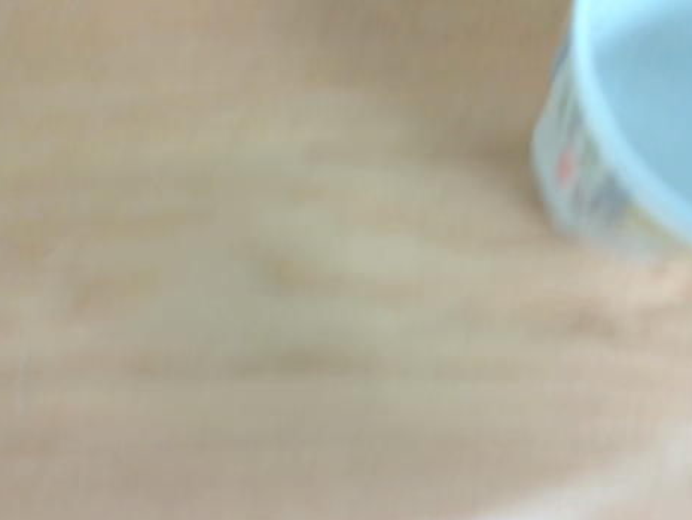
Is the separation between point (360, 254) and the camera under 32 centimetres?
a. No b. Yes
b

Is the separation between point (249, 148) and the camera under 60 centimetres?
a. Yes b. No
a

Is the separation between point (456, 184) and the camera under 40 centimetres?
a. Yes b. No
a

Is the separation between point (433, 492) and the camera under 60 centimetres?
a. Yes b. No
a

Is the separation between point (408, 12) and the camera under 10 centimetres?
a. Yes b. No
b

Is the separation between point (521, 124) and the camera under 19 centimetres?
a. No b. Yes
a

